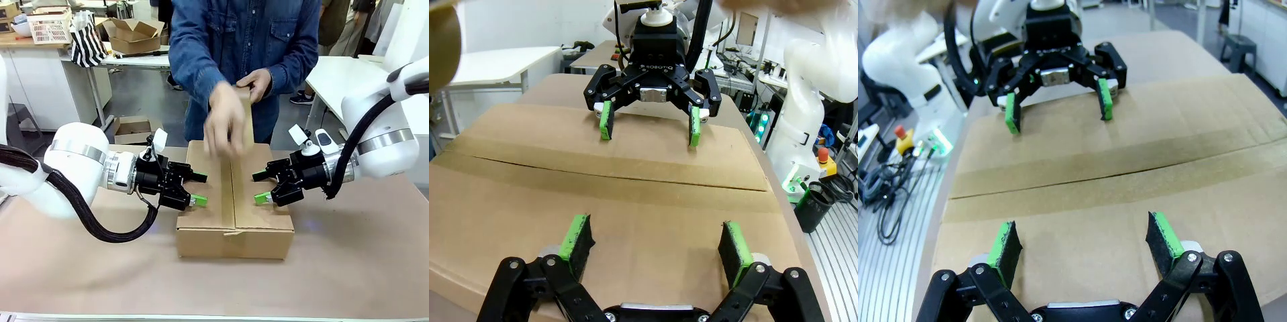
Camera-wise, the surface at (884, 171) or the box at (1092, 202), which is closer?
the box at (1092, 202)
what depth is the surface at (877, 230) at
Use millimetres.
approximately 452 mm
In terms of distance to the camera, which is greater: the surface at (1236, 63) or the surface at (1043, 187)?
the surface at (1236, 63)
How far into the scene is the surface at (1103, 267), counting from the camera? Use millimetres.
approximately 130 mm
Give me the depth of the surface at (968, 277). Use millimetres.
approximately 91 mm
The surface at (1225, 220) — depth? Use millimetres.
approximately 130 mm
